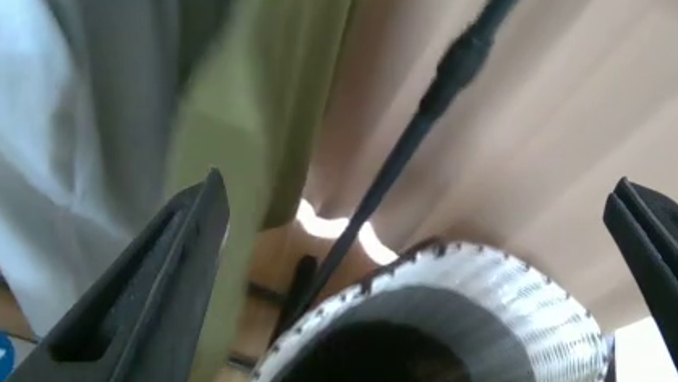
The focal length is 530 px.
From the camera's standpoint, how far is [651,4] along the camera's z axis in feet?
2.090

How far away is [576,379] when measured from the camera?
2.578 ft

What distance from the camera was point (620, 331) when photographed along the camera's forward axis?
1.194 meters

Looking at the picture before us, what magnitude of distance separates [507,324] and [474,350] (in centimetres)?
11.1

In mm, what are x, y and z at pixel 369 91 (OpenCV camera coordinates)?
(52, -163, 875)

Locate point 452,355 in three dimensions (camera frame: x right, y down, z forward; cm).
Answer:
(22.2, 32.2, 99.8)

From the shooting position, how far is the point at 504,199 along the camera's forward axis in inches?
41.37

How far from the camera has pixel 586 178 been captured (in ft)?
3.093

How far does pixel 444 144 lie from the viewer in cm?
95.6

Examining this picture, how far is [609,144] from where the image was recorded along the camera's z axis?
2.818 feet

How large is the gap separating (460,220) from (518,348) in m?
0.337

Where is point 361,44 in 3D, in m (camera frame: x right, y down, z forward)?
(0.035, -0.218, 0.796)

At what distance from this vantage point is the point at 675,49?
0.680m

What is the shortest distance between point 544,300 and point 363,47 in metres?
0.486

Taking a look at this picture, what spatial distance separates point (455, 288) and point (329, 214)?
1.432ft

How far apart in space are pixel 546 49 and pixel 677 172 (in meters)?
0.367

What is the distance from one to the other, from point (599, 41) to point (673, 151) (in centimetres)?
28.0

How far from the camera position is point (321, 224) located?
46.48 inches
